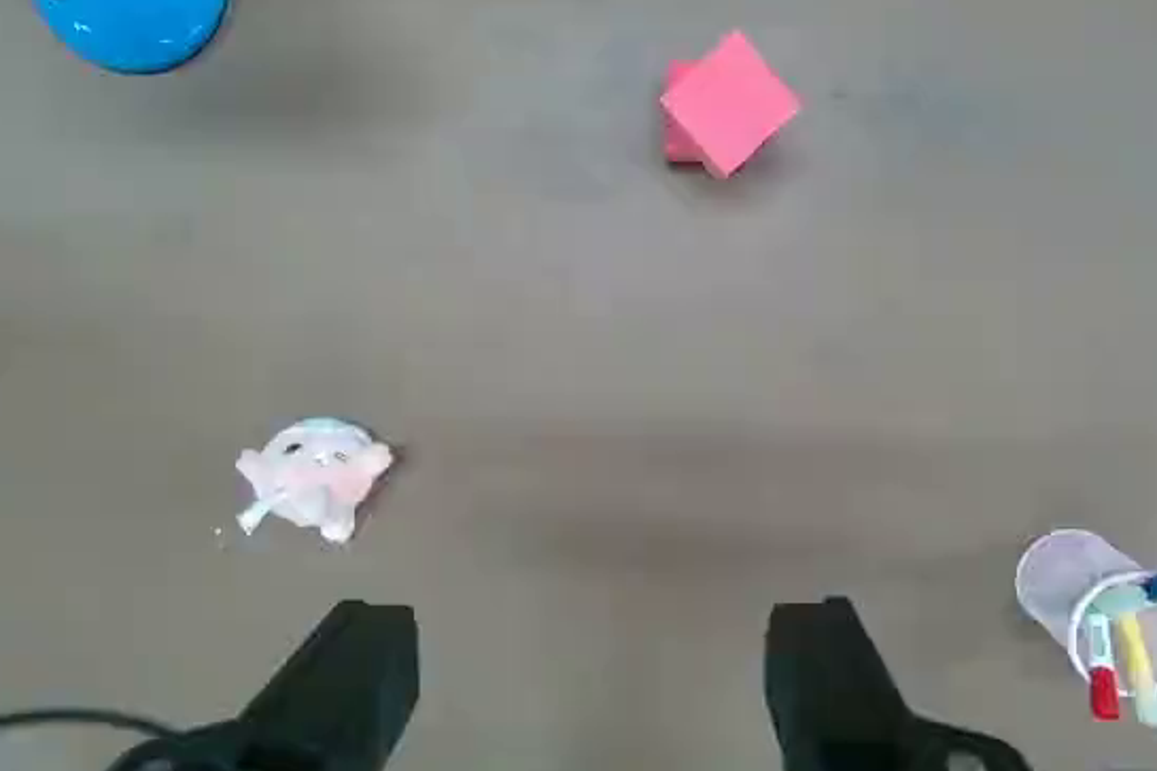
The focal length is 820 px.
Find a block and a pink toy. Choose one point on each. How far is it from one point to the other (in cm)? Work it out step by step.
Block: at (727, 105), depth ≈ 48.1 cm
Pink toy: at (313, 476), depth ≈ 56.0 cm
Difference in the image plane ≈ 35.8 cm
Depth difference = 56.0 − 48.1 = 7.9 cm
Distance = √(difference in the image plane² + depth difference²) = √(35.8² + 7.9²) = 36.7 cm
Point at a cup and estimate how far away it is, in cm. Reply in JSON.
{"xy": [1111, 617], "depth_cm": 53.7}
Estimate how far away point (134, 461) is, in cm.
63.9
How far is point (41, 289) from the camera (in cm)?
62.0
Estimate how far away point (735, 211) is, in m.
0.608
